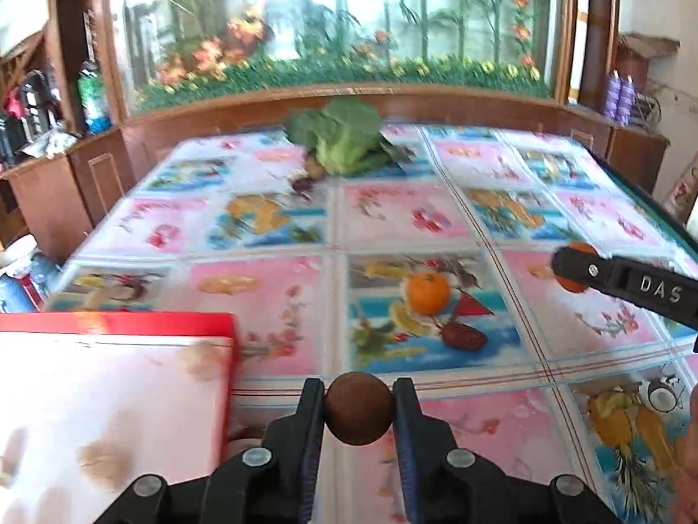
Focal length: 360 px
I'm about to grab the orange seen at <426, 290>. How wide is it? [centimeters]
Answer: 3.2 cm
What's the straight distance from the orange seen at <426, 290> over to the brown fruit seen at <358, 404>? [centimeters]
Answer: 14.4 cm
